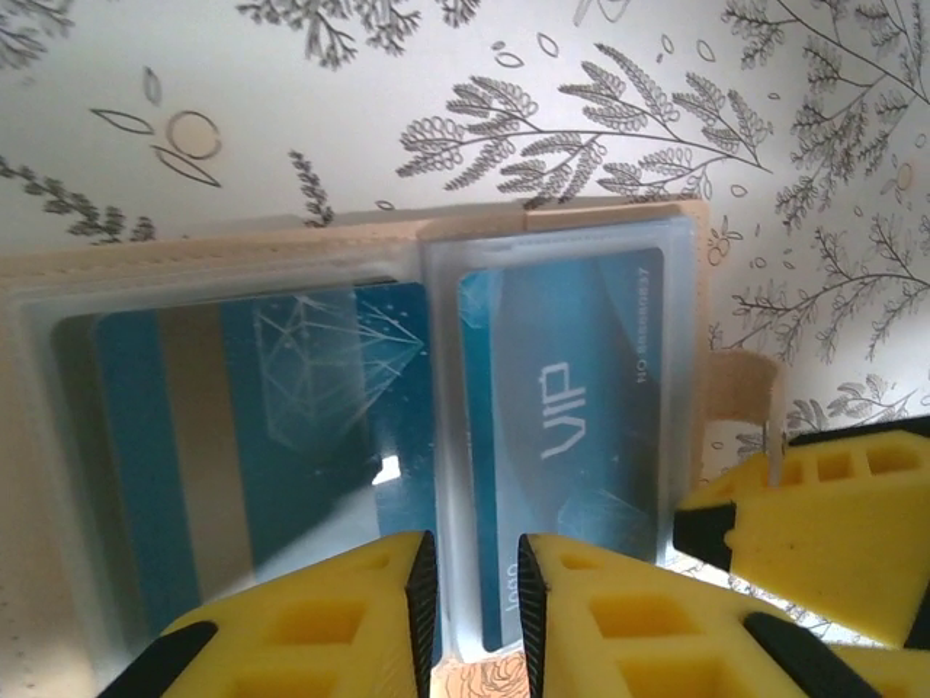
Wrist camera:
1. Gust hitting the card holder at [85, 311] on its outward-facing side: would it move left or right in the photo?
right
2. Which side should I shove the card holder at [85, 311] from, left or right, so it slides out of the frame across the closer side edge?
right
